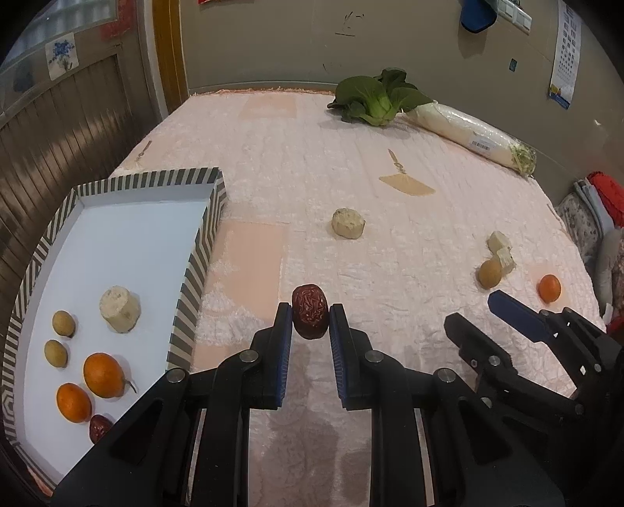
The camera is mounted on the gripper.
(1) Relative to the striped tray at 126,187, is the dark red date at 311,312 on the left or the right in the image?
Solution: right
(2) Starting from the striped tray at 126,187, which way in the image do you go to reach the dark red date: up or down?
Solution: down
